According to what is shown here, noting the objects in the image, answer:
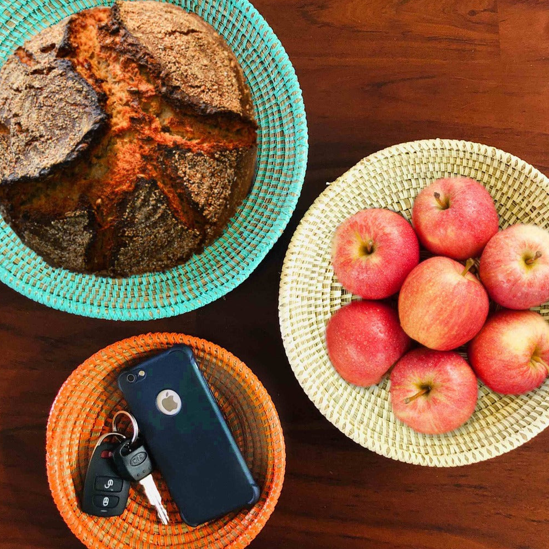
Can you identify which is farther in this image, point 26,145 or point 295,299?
point 295,299

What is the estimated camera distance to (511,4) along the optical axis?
2.71 feet

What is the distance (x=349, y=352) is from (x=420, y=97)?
37cm

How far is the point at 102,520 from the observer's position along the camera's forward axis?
80 cm

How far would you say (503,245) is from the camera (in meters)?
0.68

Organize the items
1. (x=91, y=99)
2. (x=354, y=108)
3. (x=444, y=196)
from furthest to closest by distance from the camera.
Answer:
(x=354, y=108)
(x=444, y=196)
(x=91, y=99)

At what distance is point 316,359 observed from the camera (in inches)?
29.6

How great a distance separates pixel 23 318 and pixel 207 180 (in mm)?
384

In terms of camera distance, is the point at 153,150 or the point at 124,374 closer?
the point at 153,150

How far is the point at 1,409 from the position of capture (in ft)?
2.82

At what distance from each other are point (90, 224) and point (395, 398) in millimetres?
400

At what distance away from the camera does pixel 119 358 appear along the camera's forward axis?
2.64 ft

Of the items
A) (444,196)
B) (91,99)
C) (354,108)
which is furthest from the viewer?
(354,108)

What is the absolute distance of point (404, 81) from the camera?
83 centimetres

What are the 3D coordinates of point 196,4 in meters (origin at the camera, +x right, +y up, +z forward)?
(-0.09, 0.33, 0.72)

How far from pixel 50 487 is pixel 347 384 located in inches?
15.9

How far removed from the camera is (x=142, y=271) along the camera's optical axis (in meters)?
0.70

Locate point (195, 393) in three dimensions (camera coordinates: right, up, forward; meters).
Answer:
(-0.10, -0.15, 0.79)

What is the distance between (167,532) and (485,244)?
555mm

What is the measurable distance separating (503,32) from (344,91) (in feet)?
0.77

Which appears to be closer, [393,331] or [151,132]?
[151,132]

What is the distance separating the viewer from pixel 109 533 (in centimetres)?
80

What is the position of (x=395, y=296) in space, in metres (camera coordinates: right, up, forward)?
(0.15, -0.03, 0.76)
